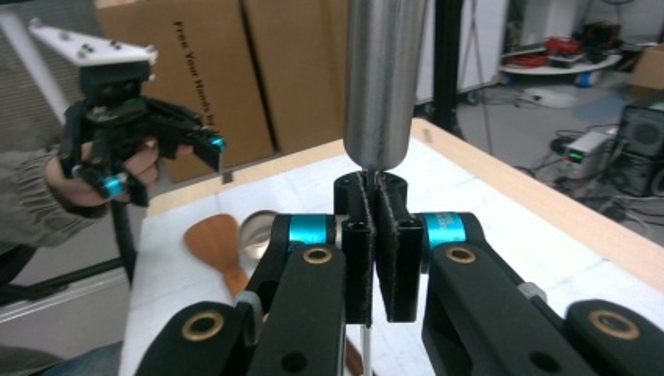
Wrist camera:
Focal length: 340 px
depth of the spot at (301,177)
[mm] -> 599 mm.
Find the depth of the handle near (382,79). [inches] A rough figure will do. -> 3 in.
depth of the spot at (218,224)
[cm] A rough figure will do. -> 50 cm.
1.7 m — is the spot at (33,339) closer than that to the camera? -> Yes.
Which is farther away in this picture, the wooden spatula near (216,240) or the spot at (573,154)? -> The spot at (573,154).
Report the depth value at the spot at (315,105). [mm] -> 2004 mm.
